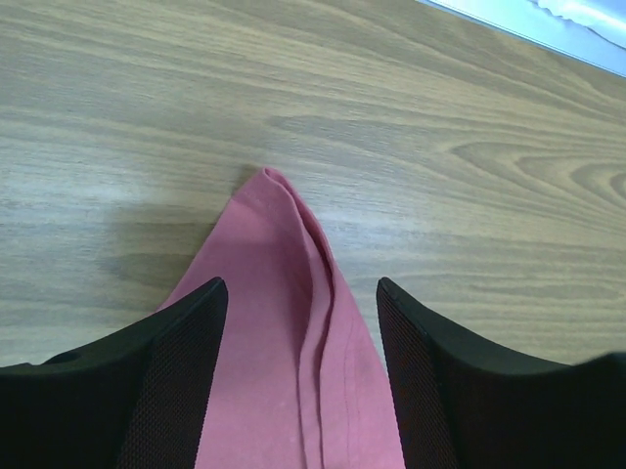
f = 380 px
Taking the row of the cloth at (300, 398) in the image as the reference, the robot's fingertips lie above it.
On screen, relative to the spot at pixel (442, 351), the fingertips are higher.
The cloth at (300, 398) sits 0.071 meters from the gripper's fingertips.
